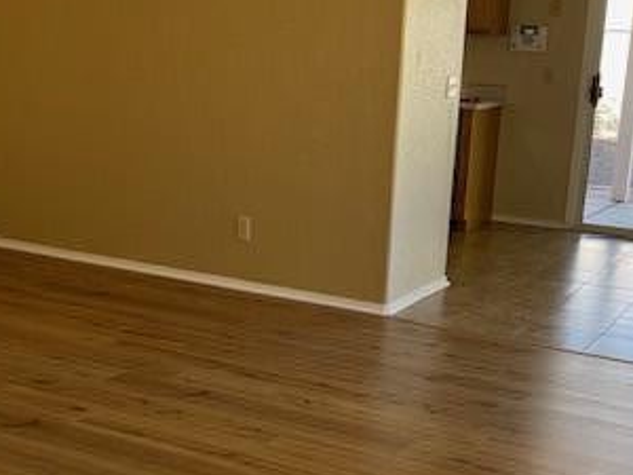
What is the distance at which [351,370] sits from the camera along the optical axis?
405 cm

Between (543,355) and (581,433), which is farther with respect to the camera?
(543,355)

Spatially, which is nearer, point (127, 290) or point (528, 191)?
point (127, 290)

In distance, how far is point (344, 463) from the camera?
3.11 m

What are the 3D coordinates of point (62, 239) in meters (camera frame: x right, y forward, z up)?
(-1.61, 5.95, -0.02)

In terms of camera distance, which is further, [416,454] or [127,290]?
[127,290]

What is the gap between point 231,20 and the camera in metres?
5.16

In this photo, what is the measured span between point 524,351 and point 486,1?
13.2ft

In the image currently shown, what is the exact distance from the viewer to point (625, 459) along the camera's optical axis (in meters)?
3.22

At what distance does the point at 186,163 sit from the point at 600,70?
12.2 ft

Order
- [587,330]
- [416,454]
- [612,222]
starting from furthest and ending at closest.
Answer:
[612,222], [587,330], [416,454]

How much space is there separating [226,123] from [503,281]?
76.0 inches

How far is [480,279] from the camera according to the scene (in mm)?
5797

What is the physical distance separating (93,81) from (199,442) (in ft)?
10.1

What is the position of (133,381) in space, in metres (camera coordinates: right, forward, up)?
(-0.74, 3.79, -0.59)

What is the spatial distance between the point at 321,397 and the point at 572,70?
474 cm

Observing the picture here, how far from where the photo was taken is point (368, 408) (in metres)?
3.62

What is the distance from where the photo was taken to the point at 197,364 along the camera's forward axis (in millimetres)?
4043

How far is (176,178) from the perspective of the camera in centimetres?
547

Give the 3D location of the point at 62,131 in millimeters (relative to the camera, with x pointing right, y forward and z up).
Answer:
(-1556, 5823, 637)

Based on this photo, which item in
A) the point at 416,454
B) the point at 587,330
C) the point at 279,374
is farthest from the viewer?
the point at 587,330

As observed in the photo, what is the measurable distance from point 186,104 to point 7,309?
5.00ft

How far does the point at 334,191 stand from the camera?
500 centimetres
